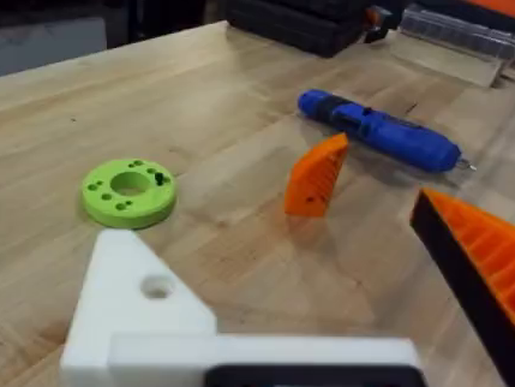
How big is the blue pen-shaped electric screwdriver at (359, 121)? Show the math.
Real span ~ 22.9 cm
Edge pixels: (300, 96), (469, 168)
Span in pixels = sqrt((469 - 300)**2 + (168 - 96)**2) = 184 px
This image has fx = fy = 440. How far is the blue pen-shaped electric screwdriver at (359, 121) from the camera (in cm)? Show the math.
Depth = focal length * real span / span in pixels = 440 * 22.9 / 184 = 54.8 cm
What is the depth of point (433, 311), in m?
0.360
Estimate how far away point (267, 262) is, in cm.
38.3
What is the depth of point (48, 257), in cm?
36.2
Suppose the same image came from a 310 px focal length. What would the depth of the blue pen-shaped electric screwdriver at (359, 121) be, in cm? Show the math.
Depth = focal length * real span / span in pixels = 310 * 22.9 / 184 = 38.6 cm
